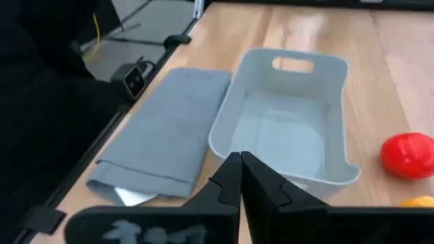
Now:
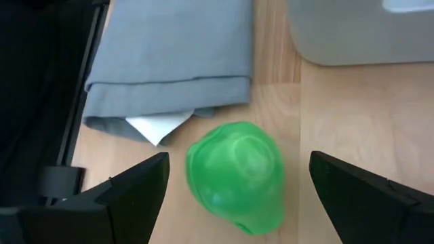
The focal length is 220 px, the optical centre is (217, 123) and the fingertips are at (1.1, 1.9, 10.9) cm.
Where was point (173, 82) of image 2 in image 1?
[153, 175]
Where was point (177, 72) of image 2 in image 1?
[156, 169]
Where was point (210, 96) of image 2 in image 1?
[169, 189]
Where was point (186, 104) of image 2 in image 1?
[154, 190]
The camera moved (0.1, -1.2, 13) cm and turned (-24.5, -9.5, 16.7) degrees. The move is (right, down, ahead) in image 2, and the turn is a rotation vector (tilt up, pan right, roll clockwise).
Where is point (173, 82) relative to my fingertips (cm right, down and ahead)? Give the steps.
In image 1: (153, 175)
Lens distortion: small, but the parallax is too slight for a reliable depth
Depth by eye ≈ 15.4 cm
Right of the camera = (x - centre x) × depth / focal length = (173 - 217) × 15.4 / 220 = -3.1 cm
Down from the camera = (y - centre y) × depth / focal length = (82 - 123) × 15.4 / 220 = -2.9 cm
Offset = (right, down, depth) - fingertips = (-3.1, -2.9, 15.4) - (1.1, 1.9, 10.9) = (-4.2, -4.8, 4.5) cm
Is that point where the fingertips would close? no
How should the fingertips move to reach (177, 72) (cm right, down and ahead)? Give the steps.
In image 1: (156, 169)
Lens distortion: small
Without the rotation = (156, 169) rotated by (24.5, 9.5, -16.7) degrees = (196, 85)
Disparity in x = 196 - 177 = 19 px
Pixels from centre = 196 - 217 = -21 px
Depth = (focal length × move right - pixels from centre × move ahead) / disparity = (220 × 0.1 - (-21) × 13) / 19 = (22 - (-273)) / 19 = 295 / 19 = 15.5 cm
Right of the camera = (x - centre x) × depth / focal length = (177 - 217) × 15.5 / 220 = -2.8 cm
Down from the camera = (y - centre y) × depth / focal length = (72 - 123) × 15.5 / 220 = -3.6 cm
Offset = (right, down, depth) - fingertips = (-2.8, -3.6, 15.5) - (1.1, 1.9, 10.9) = (-3.9, -5.5, 4.6) cm
Is that point where the fingertips would close? no
